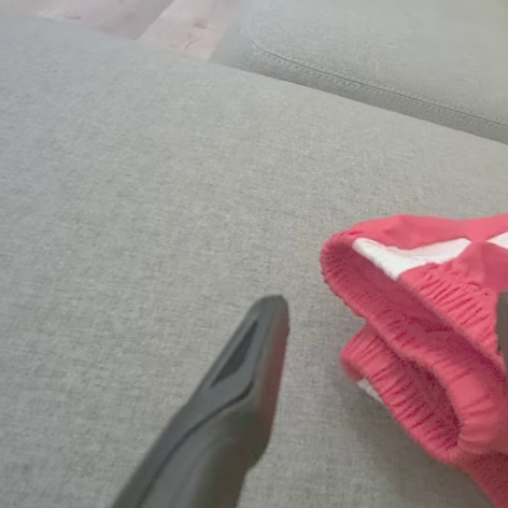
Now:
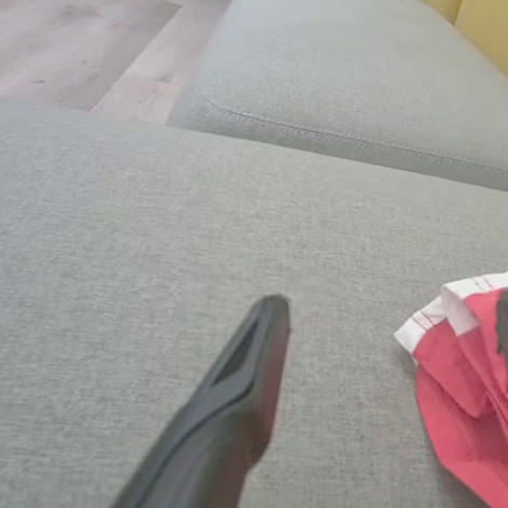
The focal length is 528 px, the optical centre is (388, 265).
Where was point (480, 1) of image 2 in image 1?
out of view
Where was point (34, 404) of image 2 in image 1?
[92, 318]
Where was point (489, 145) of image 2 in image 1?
out of view
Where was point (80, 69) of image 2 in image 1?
[116, 8]
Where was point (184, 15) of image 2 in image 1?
out of view
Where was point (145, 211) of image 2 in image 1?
[199, 141]
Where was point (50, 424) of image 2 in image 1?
[108, 339]
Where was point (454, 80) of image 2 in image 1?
[503, 42]
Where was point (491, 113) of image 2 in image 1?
out of view
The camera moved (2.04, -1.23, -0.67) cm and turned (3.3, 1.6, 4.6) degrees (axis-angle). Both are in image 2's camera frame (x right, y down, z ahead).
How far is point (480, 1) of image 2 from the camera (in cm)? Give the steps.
Match in image 1: out of view, so can't triangulate
Depth ≈ 136.6 cm
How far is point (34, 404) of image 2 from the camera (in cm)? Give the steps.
Match in image 1: (92, 318)
Lens distortion: too large to triangulate
Depth ≈ 18.7 cm
